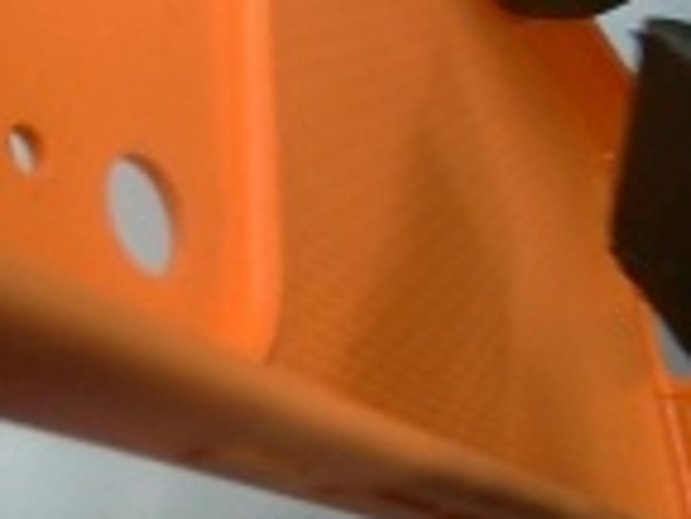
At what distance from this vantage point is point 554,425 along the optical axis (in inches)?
4.69

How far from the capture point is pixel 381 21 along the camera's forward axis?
98 millimetres

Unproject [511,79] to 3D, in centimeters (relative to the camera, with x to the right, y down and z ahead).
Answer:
(2.0, -2.3, 13.1)

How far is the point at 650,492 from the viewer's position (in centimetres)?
14.5

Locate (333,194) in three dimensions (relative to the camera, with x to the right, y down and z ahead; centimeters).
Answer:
(-0.1, -0.5, 8.4)

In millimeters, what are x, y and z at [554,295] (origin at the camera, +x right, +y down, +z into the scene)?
(24, 4, 127)

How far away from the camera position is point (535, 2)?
125 mm

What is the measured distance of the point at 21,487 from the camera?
0.201 meters

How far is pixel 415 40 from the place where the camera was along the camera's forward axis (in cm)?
10.4

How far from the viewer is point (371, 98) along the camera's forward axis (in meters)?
0.093

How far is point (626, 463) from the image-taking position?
138mm

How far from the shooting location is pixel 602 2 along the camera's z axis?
0.415 ft
